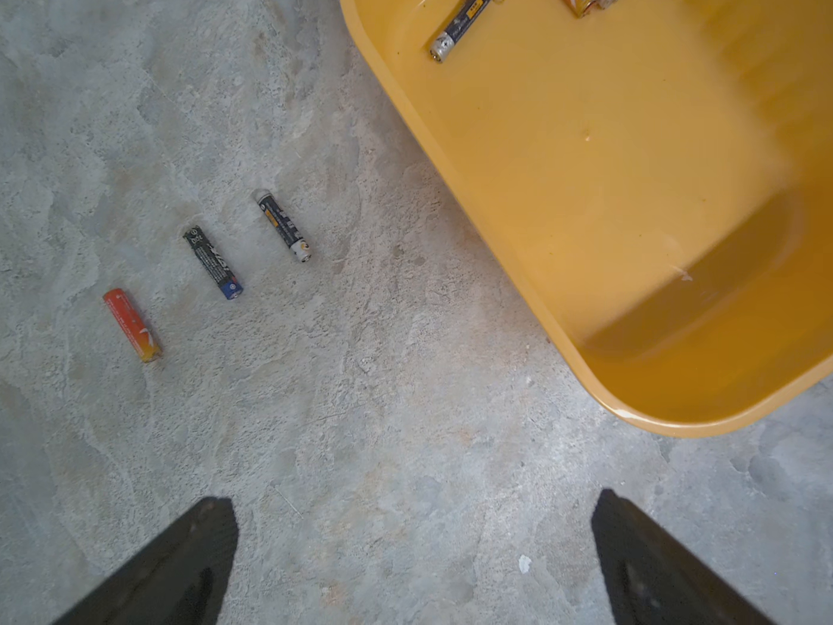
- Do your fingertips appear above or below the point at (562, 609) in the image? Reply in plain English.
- The fingertips appear above the point at (562, 609) in the image.
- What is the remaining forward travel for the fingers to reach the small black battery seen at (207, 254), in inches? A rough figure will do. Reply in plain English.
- The gripper's remaining advance to be level with the small black battery seen at (207, 254) is 6 inches.
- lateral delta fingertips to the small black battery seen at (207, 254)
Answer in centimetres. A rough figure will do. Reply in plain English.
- The side offset from the fingertips to the small black battery seen at (207, 254) works out to 12 centimetres left.
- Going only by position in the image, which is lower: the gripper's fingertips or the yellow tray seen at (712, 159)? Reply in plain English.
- In the image, the gripper's fingertips appear lower than the yellow tray seen at (712, 159).
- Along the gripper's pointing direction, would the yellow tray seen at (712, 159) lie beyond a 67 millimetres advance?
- yes
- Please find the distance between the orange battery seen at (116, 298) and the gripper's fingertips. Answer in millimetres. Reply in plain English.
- The gap from the gripper tips to the orange battery seen at (116, 298) is around 215 millimetres.
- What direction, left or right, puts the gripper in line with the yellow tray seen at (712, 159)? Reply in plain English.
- Measured against the claw, the yellow tray seen at (712, 159) lies right.
